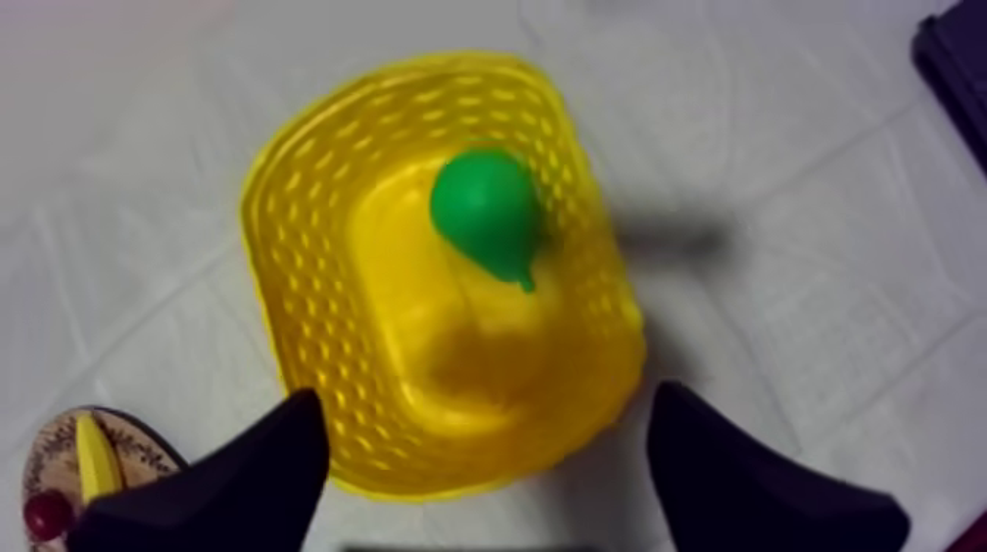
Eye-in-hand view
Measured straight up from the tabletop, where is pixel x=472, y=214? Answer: It's 37 mm up.
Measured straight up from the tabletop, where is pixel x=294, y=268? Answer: It's 66 mm up.
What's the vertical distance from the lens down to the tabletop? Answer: It's 361 mm up.
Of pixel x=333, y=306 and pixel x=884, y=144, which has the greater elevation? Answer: Pixel x=333, y=306 is higher.
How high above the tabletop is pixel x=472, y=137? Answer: It's 25 mm up.
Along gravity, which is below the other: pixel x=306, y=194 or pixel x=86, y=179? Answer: Pixel x=86, y=179 is lower.
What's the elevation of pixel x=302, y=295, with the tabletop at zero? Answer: It's 64 mm up.
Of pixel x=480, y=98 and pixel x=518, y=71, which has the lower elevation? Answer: It's pixel x=480, y=98.
